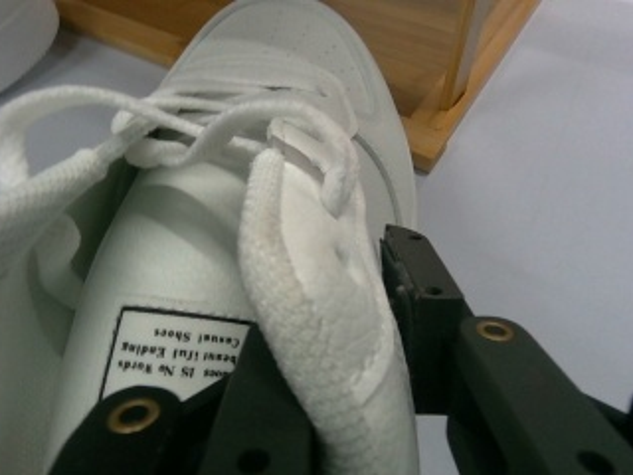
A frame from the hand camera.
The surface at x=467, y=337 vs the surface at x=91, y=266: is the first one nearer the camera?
Yep
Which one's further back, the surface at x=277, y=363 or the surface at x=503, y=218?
Probably the surface at x=503, y=218.
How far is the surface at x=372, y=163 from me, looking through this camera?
Estimated at 14.6 centimetres.
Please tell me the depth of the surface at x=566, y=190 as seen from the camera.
Roughly 19.2 centimetres from the viewpoint.
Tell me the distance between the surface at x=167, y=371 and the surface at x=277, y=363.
Close to 3.3 centimetres.
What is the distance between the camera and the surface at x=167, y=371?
Close to 8.6 centimetres.
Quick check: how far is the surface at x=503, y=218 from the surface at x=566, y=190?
Looks like 3.5 centimetres.
